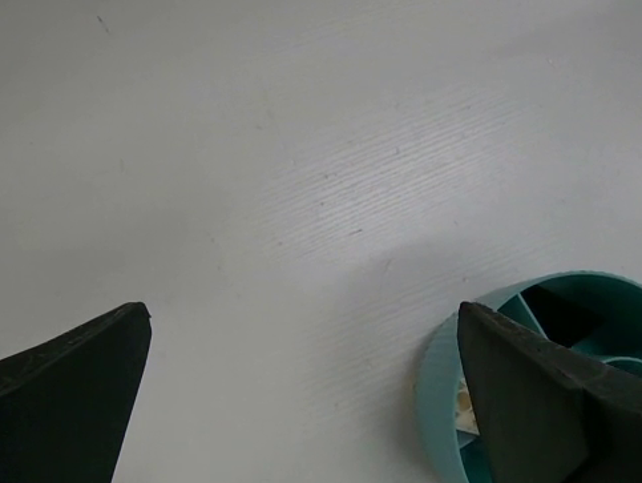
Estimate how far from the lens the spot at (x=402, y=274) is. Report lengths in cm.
35.3

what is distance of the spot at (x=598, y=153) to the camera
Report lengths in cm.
38.8

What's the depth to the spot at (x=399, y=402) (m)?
0.337

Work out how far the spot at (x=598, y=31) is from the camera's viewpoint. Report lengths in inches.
16.1

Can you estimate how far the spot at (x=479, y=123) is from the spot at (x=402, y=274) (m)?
0.128

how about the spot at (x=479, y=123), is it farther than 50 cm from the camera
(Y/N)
N

